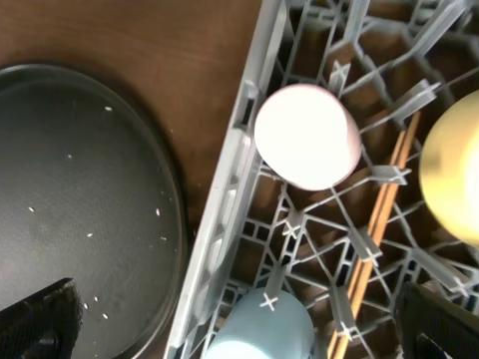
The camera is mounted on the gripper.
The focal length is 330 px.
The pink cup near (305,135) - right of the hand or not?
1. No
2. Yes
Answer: 2.
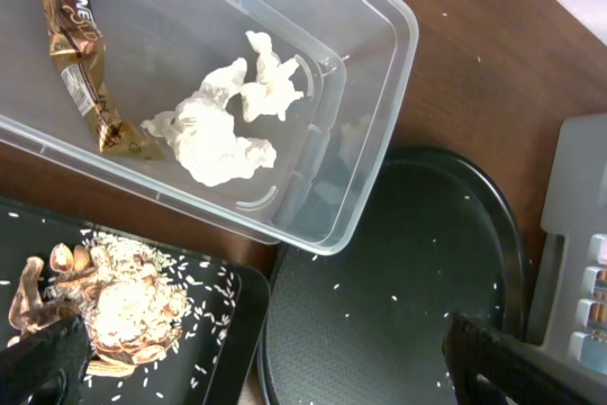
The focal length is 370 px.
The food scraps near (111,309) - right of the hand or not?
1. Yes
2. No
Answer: 2.
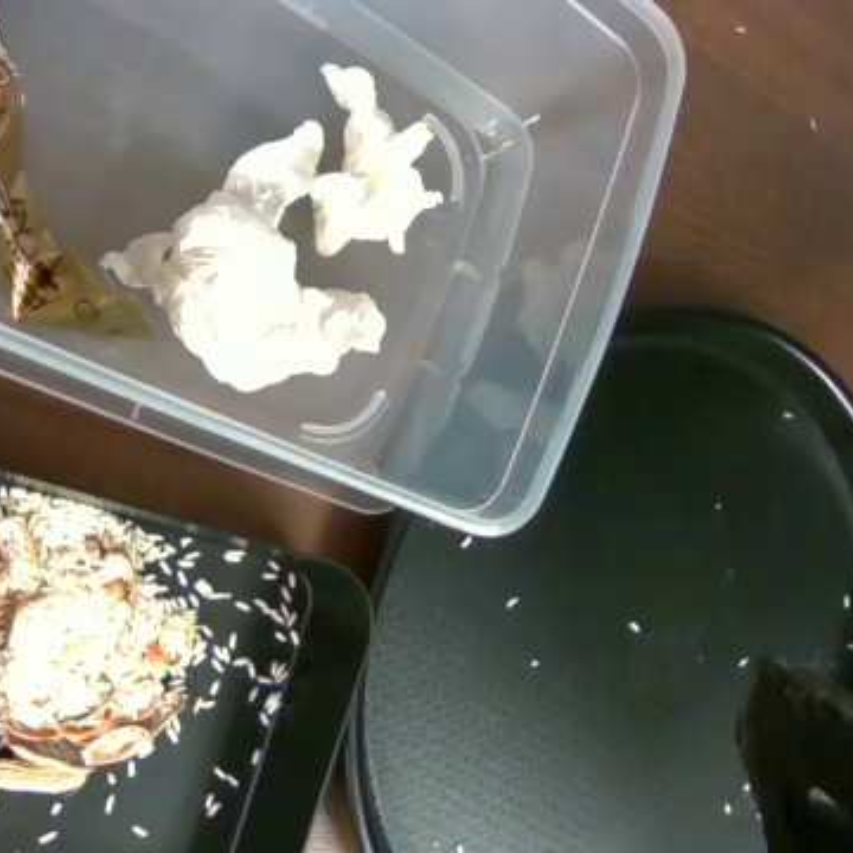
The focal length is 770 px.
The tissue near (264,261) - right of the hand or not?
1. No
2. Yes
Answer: 1.
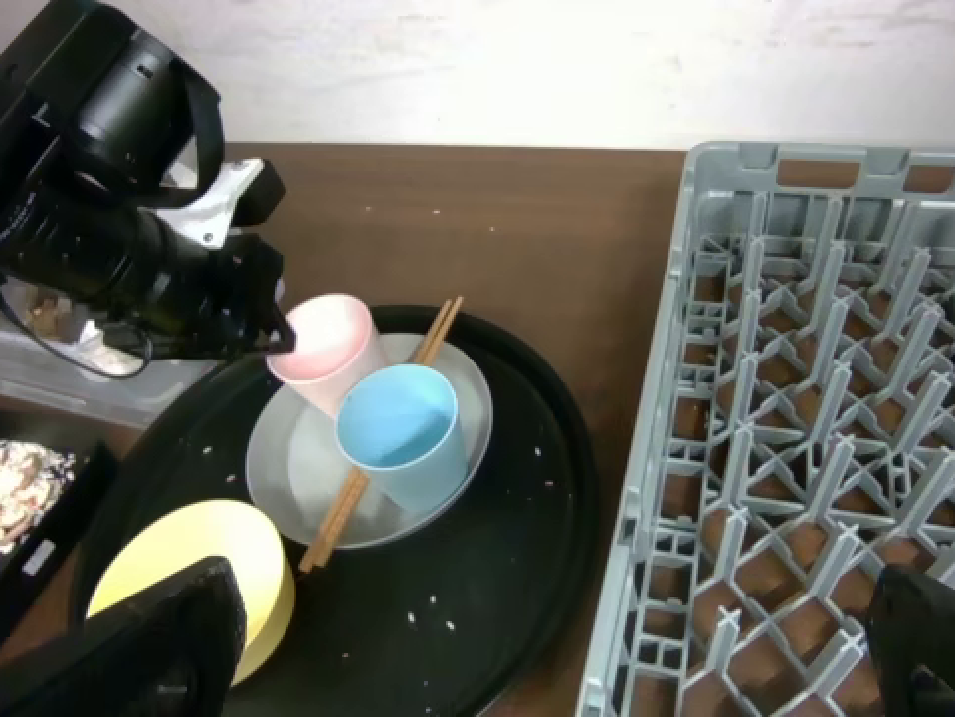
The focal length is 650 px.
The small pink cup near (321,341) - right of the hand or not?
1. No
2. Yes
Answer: 1.
